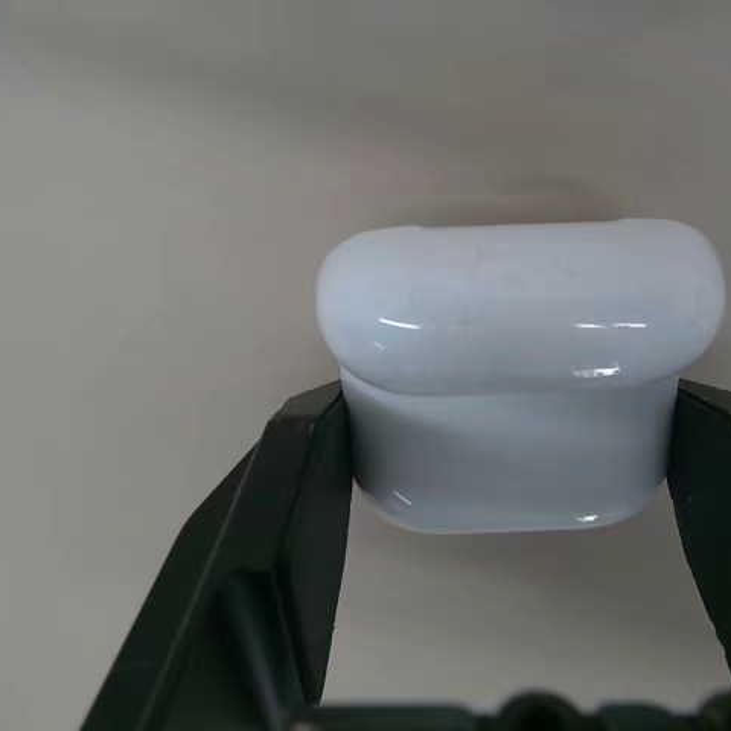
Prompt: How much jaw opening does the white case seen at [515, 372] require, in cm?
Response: Approximately 4.6 cm.

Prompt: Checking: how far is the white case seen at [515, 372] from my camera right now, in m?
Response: I'd say 0.077 m.

